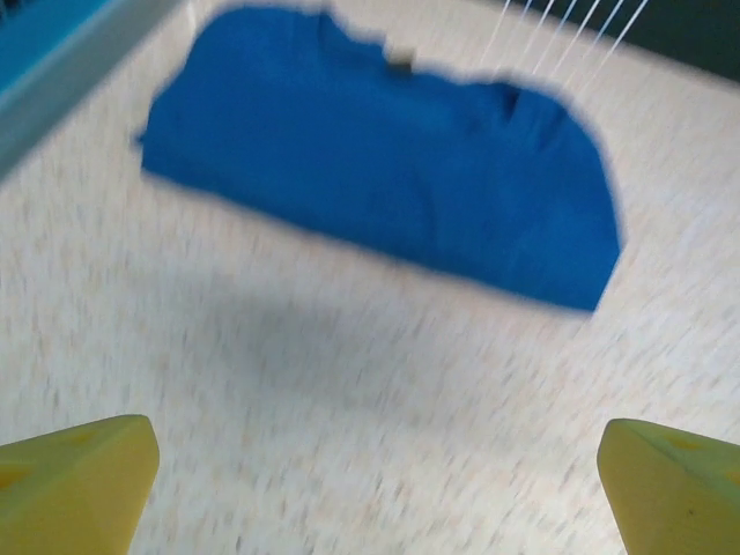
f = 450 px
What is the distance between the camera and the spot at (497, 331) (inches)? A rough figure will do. I'd estimate 10 inches.
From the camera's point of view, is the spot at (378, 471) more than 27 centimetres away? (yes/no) no
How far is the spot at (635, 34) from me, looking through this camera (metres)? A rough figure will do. It's 0.41 metres away.
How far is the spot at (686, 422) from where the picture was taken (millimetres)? About 241 millimetres.
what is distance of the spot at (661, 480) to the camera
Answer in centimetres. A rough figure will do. About 7 centimetres.
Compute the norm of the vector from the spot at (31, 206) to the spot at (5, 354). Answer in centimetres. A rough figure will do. Around 8 centimetres.
